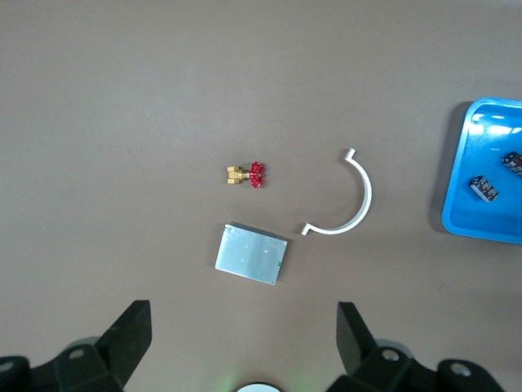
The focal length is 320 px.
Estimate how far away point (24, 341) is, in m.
0.754
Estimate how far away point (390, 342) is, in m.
0.694
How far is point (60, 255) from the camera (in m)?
0.714
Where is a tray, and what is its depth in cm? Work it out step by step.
Position in the image: (492, 130)
Opposite edges: (482, 99), (482, 238)
Size in the image = 238 - 99 = 139 px
True size ≈ 26.6 cm
Depth = focal length * true size / size in the image = 320 * 26.6 / 139 = 61.2 cm
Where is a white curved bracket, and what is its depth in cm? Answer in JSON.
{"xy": [367, 200], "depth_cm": 62.8}
